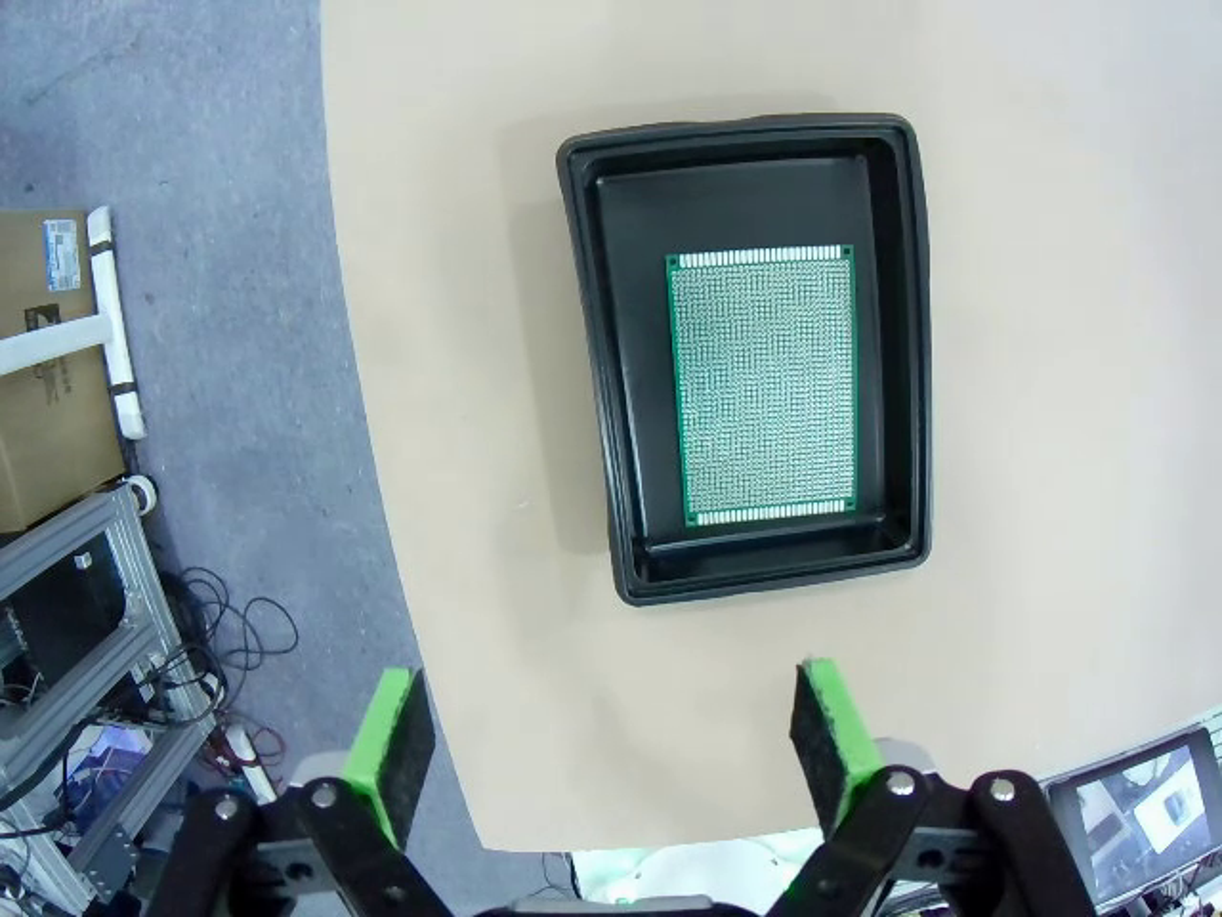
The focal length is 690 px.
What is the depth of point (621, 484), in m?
0.277
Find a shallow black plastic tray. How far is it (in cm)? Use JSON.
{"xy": [655, 191], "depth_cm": 26.2}
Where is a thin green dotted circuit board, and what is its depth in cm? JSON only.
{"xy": [760, 316], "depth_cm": 27.9}
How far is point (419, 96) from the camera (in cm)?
25.3
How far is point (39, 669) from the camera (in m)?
1.021
